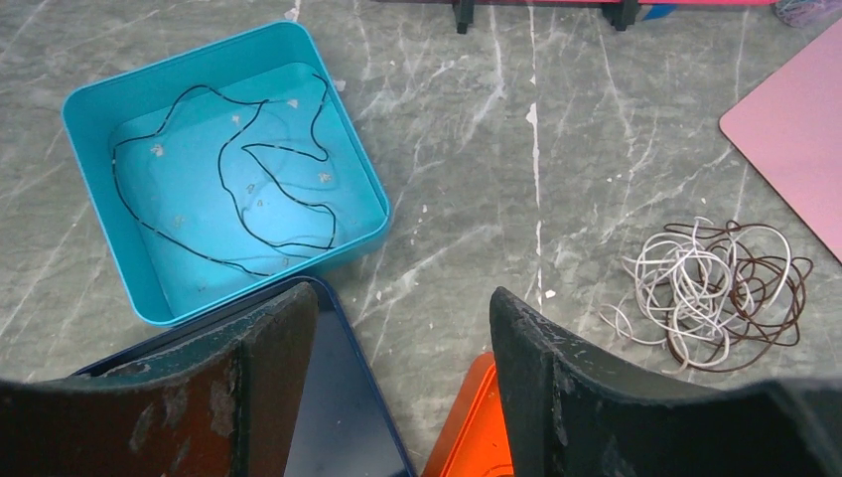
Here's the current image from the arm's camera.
By how much, and which way, is the teal tray at pixel (180, 106) off to the side of the gripper in cm? Use a full sentence.
=> I need to move sideways to line up with the teal tray at pixel (180, 106), and the move is 19.8 centimetres left.
How long is a straight line from the fingertips to the orange tray at pixel (472, 454) in cm? Use a full sentence.
=> The orange tray at pixel (472, 454) sits 23.9 centimetres from the gripper's fingertips.
Is the fingertip distance to the dark blue tray at pixel (346, 439) shorter than 10 centimetres?
=> no
